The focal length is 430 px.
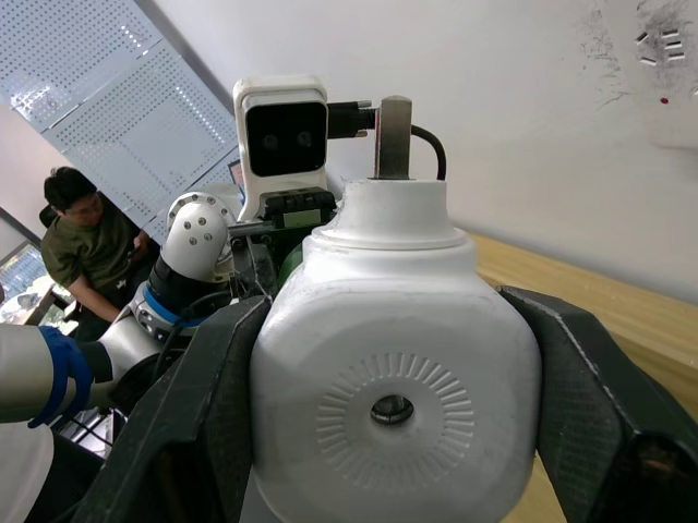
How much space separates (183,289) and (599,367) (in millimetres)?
316

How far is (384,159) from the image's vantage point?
9.6cm

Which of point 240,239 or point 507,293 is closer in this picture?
point 507,293

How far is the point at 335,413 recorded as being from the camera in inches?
3.14

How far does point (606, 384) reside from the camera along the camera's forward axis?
0.204 feet

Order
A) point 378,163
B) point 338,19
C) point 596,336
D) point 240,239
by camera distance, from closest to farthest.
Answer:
point 596,336 < point 378,163 < point 240,239 < point 338,19

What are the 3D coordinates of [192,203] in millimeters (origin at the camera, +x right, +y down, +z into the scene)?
(-115, -42, 308)

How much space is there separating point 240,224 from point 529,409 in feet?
0.539

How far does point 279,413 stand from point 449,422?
3.2cm

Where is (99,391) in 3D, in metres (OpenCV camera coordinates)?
(-0.204, 0.105, 0.341)

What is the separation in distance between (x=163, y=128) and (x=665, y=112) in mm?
1317

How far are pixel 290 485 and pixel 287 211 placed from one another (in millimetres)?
147

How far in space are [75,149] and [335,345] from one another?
1.448 metres

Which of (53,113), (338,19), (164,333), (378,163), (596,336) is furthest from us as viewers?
(53,113)

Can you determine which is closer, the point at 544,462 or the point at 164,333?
the point at 544,462

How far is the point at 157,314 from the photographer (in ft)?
1.116

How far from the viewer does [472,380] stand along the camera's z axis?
3.10 inches

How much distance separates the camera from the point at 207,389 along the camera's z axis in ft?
0.212

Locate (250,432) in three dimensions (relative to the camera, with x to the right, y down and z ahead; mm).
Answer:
(-19, 33, 81)

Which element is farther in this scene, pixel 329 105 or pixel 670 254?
pixel 670 254

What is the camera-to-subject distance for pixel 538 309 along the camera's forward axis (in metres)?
0.086

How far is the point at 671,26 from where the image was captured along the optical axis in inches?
8.25

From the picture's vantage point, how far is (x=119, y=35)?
1.151m
